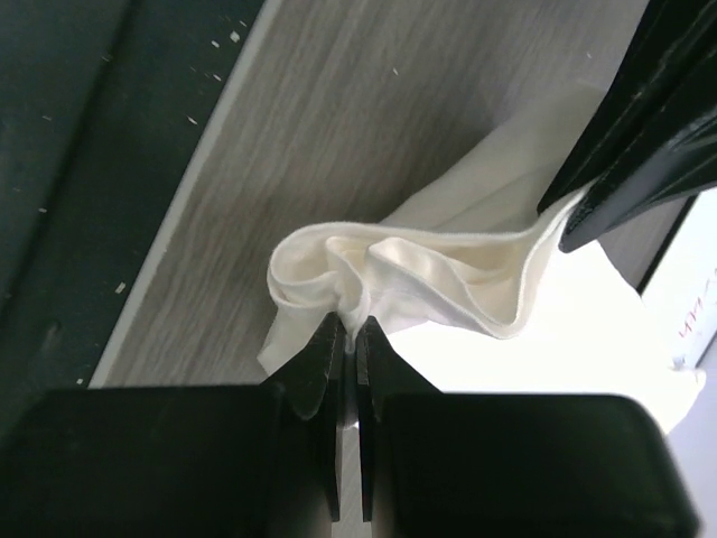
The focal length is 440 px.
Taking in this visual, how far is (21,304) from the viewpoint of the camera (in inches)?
5.86

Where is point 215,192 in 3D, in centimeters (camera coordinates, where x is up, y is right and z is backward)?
(3.0, -5.6, -17.0)

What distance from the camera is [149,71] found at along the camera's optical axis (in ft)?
0.477

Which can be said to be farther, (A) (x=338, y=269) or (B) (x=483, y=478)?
(A) (x=338, y=269)

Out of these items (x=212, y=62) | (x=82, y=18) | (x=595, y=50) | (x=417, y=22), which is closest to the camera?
(x=82, y=18)

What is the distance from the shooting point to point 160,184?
15.9 cm

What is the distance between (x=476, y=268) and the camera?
5.29 inches

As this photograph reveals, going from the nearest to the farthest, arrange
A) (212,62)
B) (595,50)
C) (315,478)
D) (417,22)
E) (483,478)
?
(483,478), (315,478), (212,62), (417,22), (595,50)

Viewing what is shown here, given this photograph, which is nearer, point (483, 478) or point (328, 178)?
point (483, 478)

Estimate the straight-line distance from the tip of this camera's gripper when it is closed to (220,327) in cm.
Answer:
7.3

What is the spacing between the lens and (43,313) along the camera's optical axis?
0.154 m

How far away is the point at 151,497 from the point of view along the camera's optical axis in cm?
3.0

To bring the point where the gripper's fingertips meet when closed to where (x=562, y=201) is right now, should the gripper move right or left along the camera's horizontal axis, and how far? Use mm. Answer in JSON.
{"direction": "right", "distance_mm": 58}

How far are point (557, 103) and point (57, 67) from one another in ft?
0.533

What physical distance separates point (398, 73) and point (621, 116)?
0.370ft

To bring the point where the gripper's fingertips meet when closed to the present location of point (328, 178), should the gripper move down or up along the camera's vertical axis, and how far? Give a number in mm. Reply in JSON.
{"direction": "up", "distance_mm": 58}

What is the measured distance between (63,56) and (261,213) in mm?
82

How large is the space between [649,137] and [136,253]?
16.5 cm

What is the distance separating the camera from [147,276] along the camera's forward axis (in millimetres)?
168

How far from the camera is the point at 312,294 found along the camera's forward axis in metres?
0.136

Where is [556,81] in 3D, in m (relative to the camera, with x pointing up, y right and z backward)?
(0.108, 0.113, -0.250)

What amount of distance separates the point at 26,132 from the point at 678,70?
176mm

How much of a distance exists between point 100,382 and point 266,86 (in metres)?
0.133

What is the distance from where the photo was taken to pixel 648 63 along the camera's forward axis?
9.8cm

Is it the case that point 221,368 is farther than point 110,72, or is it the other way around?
point 221,368

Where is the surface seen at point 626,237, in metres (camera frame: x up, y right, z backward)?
(0.026, 0.223, -0.364)

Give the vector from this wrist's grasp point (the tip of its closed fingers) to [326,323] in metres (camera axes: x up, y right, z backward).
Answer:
(0.002, -0.007, 0.022)
